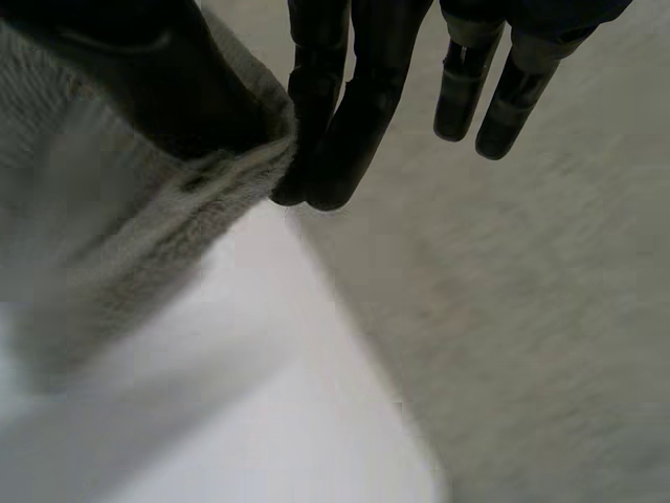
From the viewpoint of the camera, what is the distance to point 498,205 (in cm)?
57.5

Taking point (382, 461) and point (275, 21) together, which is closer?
point (382, 461)

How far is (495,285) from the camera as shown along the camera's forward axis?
23.00 inches

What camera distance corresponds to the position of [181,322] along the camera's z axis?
0.40 m

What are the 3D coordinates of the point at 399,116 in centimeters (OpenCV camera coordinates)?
(10.2, -19.7, 61.8)

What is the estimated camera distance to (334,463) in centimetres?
45.5

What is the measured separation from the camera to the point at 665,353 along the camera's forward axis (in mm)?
513

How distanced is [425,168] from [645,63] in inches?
11.39

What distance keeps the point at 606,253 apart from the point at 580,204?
0.230 feet

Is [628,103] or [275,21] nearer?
[628,103]

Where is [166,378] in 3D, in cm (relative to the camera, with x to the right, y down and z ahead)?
(-14.4, 11.5, 36.0)

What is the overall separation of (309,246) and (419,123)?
257 millimetres

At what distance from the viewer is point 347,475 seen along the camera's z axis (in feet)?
1.51

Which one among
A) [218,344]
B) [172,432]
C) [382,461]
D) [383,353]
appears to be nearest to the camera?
[172,432]

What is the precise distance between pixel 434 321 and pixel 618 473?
303 mm

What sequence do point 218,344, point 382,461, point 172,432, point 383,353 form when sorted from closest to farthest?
point 172,432
point 218,344
point 382,461
point 383,353

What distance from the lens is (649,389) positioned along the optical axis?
1.714ft

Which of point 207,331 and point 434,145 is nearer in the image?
point 207,331

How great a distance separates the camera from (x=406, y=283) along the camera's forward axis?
0.63 meters

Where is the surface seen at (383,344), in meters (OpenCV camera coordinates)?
(0.083, 0.152, 0.655)

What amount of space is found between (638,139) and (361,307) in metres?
0.43

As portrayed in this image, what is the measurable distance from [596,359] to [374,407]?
0.30m

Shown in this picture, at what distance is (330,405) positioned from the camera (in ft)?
1.67
